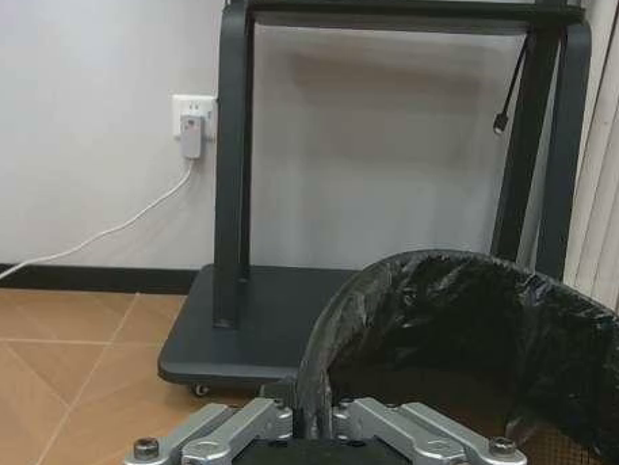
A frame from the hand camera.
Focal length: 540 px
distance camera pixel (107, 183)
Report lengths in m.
The depth is 1.117 metres.

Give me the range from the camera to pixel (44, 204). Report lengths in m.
Estimated at 1.122 metres.

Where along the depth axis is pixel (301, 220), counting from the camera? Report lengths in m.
Estimated at 1.169 metres.

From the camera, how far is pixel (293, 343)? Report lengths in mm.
It's about 844 millimetres away.

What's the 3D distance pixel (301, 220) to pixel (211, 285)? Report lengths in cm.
Looks like 25.3 centimetres.

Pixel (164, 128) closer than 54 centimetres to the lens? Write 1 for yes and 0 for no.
0

